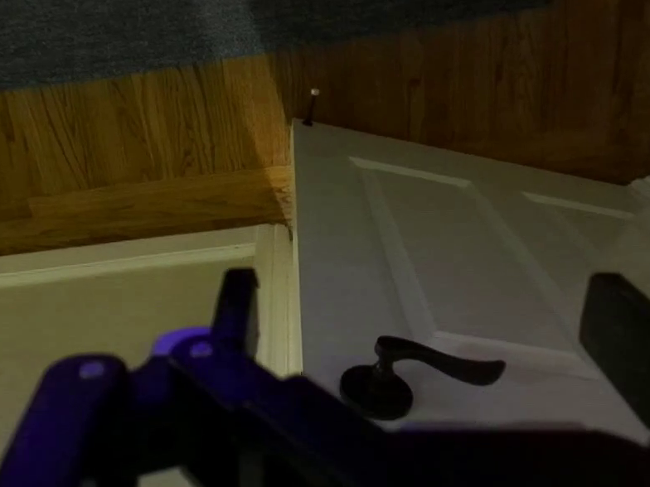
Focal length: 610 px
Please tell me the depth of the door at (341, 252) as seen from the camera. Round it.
76 centimeters
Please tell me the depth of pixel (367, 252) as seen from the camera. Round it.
78 centimeters
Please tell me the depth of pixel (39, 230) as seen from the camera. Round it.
146 centimeters
